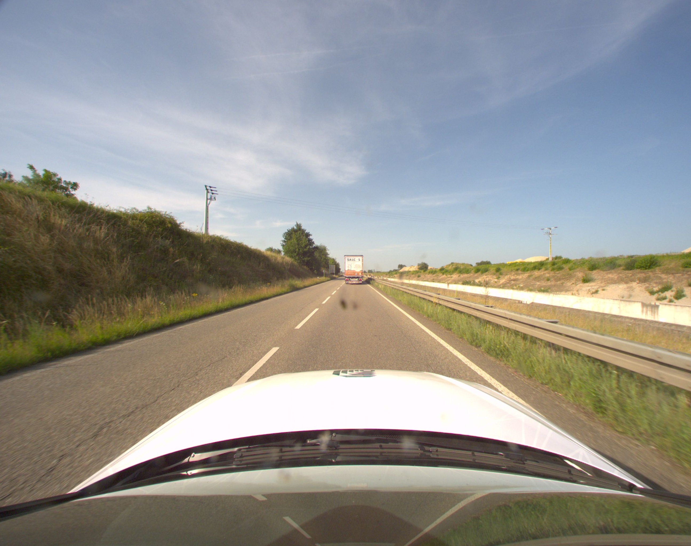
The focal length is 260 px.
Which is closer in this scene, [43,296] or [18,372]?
[18,372]

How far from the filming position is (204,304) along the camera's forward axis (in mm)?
10618

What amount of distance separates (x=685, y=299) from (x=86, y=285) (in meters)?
58.3

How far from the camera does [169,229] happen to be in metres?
19.5

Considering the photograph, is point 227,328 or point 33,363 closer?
point 33,363

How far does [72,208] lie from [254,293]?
10.9 meters

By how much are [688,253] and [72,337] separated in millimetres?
68502

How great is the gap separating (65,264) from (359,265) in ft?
91.5

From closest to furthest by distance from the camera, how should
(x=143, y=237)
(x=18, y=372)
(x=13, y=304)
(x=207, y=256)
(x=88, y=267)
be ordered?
(x=18, y=372)
(x=13, y=304)
(x=88, y=267)
(x=143, y=237)
(x=207, y=256)

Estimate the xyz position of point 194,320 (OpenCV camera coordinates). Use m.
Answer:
(-5.52, 1.70, 9.14)

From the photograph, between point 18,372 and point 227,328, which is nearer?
point 18,372

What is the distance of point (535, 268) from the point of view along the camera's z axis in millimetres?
69188

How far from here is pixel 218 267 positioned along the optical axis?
2104cm

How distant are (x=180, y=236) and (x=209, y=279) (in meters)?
5.23

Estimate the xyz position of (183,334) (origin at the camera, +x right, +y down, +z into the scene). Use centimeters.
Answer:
(-453, 168, 700)

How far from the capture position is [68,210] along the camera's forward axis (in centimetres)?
1436

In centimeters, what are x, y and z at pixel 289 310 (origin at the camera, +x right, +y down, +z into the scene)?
(-263, 167, 1118)

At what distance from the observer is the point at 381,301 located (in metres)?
14.5

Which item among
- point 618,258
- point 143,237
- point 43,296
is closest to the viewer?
point 43,296

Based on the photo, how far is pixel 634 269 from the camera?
44.7 metres

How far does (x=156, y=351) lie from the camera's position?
539cm

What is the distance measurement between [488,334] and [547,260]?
8252cm

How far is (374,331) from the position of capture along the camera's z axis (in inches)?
271
